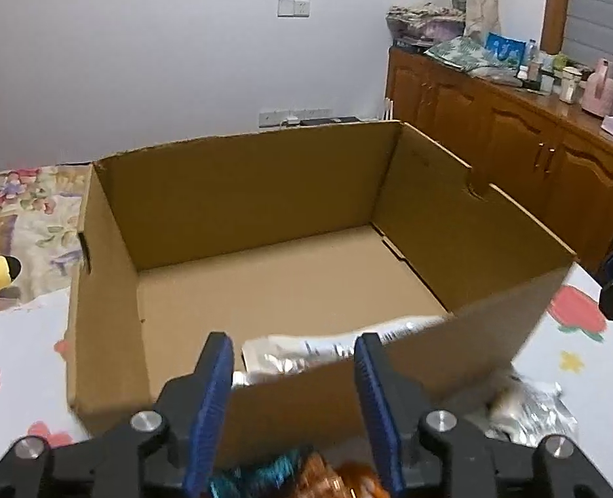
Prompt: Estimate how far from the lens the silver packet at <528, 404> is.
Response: 26 centimeters

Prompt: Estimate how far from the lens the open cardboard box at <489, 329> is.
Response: 22 centimeters

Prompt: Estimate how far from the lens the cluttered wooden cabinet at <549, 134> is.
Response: 126 centimeters

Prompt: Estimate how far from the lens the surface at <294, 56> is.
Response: 192 centimeters

